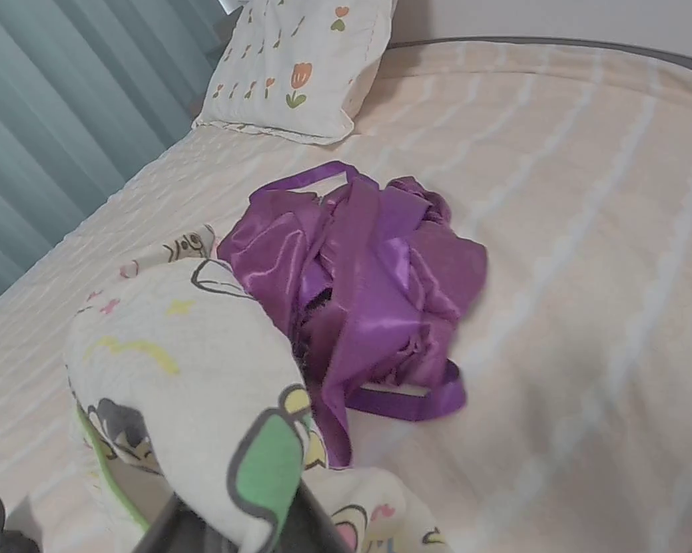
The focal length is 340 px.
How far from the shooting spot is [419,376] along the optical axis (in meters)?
0.223

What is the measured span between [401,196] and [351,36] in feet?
1.217

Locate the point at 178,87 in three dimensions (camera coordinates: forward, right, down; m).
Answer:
(1.142, -0.618, -0.762)

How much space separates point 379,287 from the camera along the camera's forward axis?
0.205 meters

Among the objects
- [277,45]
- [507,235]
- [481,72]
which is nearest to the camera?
[507,235]

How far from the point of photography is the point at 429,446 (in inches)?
7.92

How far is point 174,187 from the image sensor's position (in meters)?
0.664

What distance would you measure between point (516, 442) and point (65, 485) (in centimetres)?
38.0

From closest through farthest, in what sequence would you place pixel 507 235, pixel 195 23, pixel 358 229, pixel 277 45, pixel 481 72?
pixel 358 229, pixel 507 235, pixel 481 72, pixel 277 45, pixel 195 23

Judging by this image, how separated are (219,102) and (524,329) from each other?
0.863m

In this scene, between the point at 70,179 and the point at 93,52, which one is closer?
the point at 93,52

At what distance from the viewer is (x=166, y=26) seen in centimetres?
101.0

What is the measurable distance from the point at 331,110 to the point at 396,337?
406 millimetres

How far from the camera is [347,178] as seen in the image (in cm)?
41.0

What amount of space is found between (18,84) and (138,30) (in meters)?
0.495

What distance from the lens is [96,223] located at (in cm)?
74.8

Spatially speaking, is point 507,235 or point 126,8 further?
point 126,8

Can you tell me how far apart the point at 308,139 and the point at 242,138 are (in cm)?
24.4

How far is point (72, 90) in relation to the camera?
34.47 inches

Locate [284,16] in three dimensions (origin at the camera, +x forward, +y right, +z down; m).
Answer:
(0.601, -0.090, -0.529)

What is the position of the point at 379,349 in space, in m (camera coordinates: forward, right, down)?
(0.198, 0.020, 0.040)

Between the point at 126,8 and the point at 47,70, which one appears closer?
the point at 47,70

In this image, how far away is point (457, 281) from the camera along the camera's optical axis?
8.84 inches
